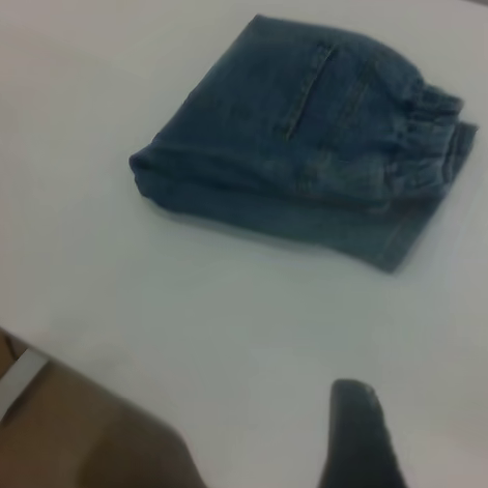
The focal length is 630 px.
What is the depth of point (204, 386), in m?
0.471
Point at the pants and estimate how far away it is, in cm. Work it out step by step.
Location: (311, 136)
Endpoints: (184, 100), (456, 176)
Size in the image = √((456 − 184)² + (176 − 100)²) = 282 px
Physical size ≈ 26.2 cm
Depth = focal length × physical size / size in the image = 630 × 26.2 / 282 = 58.5 cm
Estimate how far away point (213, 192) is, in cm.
55.3
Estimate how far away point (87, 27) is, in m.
0.711
